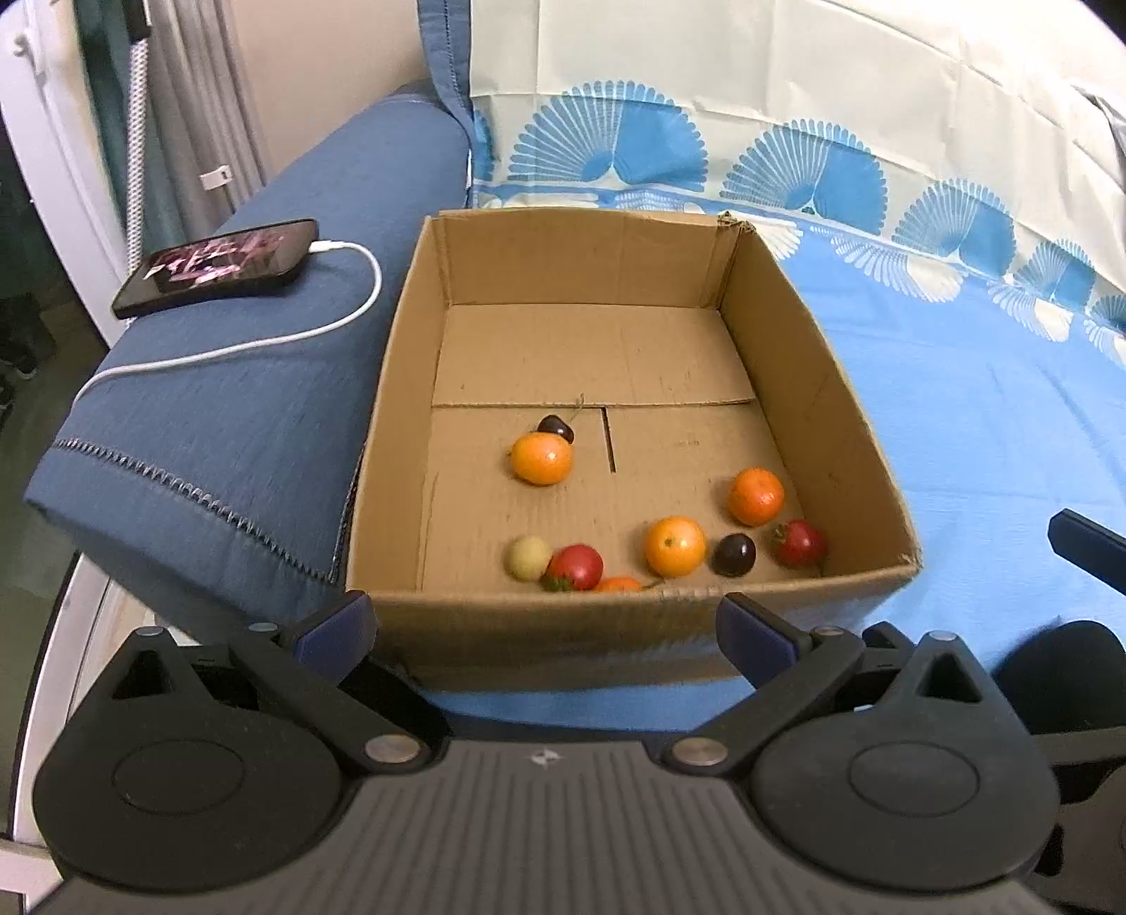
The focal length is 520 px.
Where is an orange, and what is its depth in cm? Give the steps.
Position in the image: (674, 541)
Edges: (644, 551), (706, 541)
Size in pixels = sqrt((706 - 644)^2 + (551 - 541)^2) = 63 px
Physical size ≈ 3.7 cm
Distance from the camera = focal length * physical size / size in pixels = 520 * 3.7 / 63 = 30.5 cm
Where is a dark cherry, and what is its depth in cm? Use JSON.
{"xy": [732, 557], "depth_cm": 30.2}
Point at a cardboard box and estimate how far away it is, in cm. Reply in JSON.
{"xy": [697, 367], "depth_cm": 42.6}
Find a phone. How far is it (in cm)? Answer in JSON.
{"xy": [252, 262], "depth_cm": 28.2}
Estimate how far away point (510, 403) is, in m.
0.395
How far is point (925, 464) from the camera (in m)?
0.398
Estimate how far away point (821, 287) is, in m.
0.546
